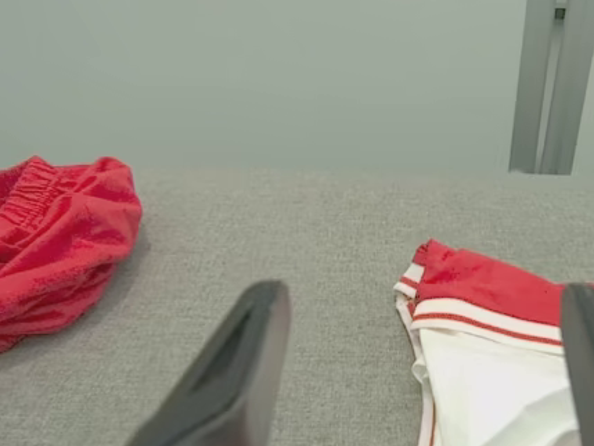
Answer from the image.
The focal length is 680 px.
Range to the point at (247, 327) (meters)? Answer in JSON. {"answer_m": 0.098}
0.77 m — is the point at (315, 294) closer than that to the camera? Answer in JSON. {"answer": true}
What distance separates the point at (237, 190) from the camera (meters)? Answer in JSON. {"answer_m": 0.482}
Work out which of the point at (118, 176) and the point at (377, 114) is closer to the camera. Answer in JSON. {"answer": "point at (118, 176)"}
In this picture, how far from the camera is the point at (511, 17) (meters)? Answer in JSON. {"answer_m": 0.733}
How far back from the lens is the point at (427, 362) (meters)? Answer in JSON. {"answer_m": 0.271}
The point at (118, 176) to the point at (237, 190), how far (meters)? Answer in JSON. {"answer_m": 0.105}
